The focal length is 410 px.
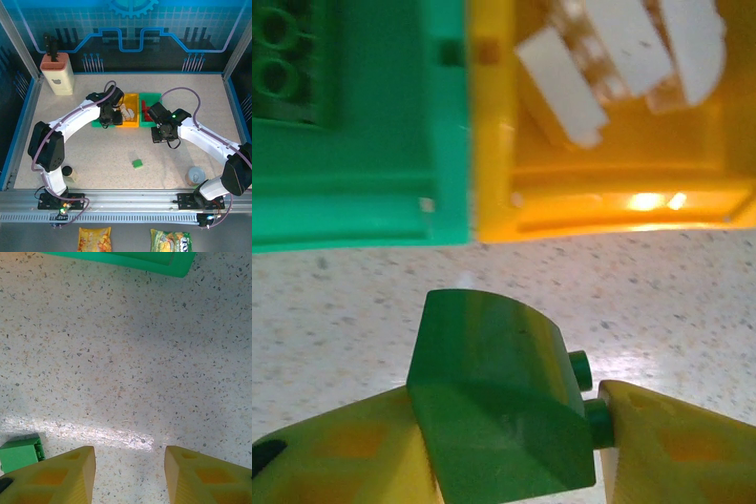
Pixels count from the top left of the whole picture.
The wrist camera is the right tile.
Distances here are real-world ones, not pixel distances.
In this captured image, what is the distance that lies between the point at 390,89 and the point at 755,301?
0.679ft

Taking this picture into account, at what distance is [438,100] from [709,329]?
0.184 meters

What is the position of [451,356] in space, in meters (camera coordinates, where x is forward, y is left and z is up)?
(0.079, 0.010, -0.020)

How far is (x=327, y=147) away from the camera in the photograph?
16.8cm

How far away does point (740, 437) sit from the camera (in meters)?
0.063

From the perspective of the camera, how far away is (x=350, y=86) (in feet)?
0.532

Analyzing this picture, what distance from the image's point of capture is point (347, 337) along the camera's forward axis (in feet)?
0.624

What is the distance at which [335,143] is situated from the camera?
16.8 cm

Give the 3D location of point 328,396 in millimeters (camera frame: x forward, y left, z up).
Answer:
(195, 82, -68)

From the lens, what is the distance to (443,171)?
118 millimetres

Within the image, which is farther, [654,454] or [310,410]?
[310,410]

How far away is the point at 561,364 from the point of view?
88mm

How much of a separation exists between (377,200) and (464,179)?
35 mm

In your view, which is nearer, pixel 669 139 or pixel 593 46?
pixel 593 46

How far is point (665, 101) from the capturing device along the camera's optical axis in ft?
0.538

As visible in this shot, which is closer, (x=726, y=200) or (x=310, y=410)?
(x=726, y=200)
